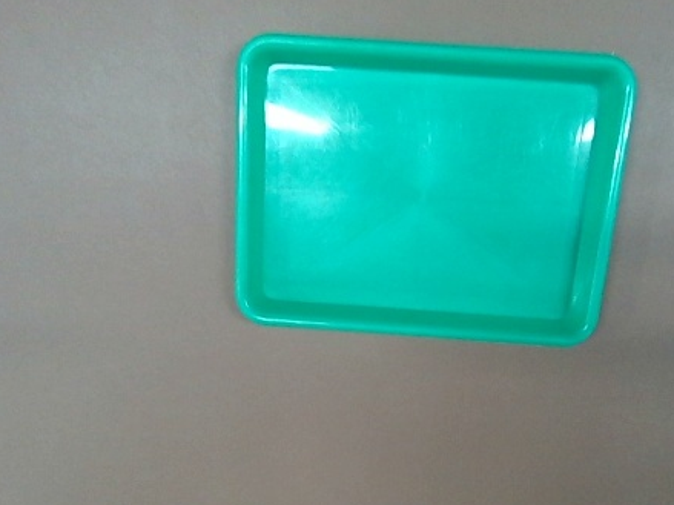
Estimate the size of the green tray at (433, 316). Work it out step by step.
Physical span ≈ 33.8 cm
Opposite edges: (236, 179), (618, 202)
Span in pixels = sqrt((618 - 236)^2 + (202 - 179)^2) = 383 px
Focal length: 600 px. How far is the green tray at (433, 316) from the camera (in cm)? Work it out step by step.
Distance from the camera = focal length * physical span / span in pixels = 600 * 33.8 / 383 = 53.0 cm
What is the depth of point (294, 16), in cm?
51.0
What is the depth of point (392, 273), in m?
0.569
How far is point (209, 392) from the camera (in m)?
0.609
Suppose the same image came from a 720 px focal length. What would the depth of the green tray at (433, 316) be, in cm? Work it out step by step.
Distance from the camera = focal length * physical span / span in pixels = 720 * 33.8 / 383 = 63.5 cm
